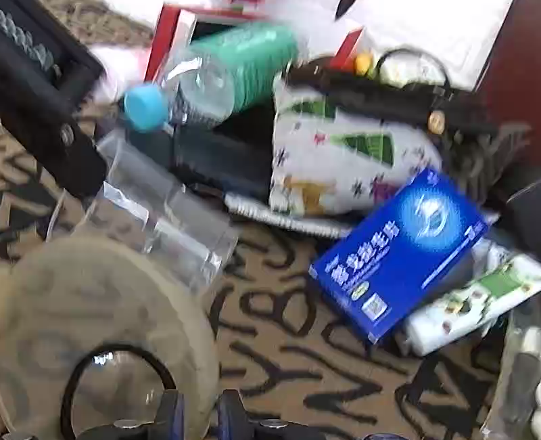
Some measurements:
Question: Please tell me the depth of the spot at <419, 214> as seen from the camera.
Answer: 30.0 cm

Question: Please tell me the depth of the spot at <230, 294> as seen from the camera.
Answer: 27.7 cm

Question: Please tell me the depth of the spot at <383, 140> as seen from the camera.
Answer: 32.8 cm

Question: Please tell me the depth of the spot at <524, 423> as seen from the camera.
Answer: 23.7 cm

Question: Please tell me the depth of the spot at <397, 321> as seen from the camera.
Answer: 27.3 cm

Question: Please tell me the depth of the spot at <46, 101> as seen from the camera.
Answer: 12.0 cm

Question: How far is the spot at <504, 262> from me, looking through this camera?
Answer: 31.6 cm

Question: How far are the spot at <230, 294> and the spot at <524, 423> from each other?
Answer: 18.2 cm

